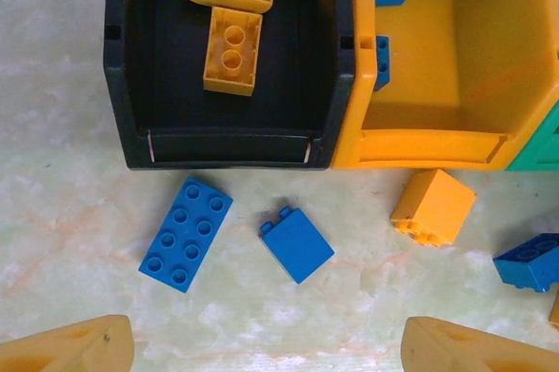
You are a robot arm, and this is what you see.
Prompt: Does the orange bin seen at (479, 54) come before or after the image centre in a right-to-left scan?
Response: before

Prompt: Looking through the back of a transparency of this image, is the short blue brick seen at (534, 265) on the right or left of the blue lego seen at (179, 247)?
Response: left

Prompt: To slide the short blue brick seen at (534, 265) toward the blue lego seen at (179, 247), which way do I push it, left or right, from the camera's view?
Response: left

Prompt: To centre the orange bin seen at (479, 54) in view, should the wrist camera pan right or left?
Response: right

